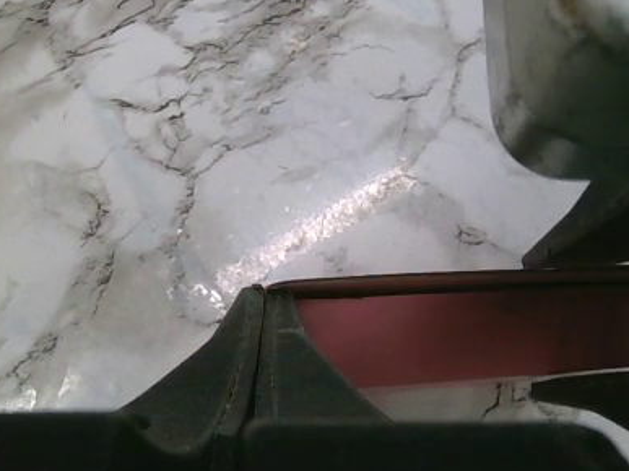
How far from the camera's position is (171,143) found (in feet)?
0.830

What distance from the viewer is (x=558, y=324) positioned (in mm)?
174

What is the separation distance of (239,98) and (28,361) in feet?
0.431

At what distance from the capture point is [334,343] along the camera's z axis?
158 millimetres

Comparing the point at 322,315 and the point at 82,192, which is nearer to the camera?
the point at 322,315

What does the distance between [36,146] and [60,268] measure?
50mm

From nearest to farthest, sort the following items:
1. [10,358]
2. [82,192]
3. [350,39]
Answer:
[10,358], [82,192], [350,39]

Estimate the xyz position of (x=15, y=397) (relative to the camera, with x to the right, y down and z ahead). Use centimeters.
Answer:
(-10.1, 5.5, 21.2)

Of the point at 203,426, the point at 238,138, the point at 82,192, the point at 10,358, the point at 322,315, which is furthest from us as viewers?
the point at 238,138

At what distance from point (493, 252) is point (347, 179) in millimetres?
70

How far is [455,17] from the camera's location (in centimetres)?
30.7

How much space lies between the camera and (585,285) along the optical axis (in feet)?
0.582

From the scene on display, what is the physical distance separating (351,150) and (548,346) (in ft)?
0.420

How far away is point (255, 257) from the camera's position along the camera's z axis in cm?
24.7

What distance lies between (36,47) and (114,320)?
11.7 centimetres

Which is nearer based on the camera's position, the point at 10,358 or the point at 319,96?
the point at 10,358

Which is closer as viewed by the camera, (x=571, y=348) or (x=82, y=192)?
(x=571, y=348)

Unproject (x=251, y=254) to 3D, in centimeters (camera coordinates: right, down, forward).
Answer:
(-2.5, 0.7, 24.7)

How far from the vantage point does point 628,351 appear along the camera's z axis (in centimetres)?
17.8

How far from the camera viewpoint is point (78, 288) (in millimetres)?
228

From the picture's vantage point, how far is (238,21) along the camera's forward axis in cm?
27.8

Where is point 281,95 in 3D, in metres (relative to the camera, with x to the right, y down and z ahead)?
(-0.014, -0.060, 0.271)

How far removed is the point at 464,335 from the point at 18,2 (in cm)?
22.0
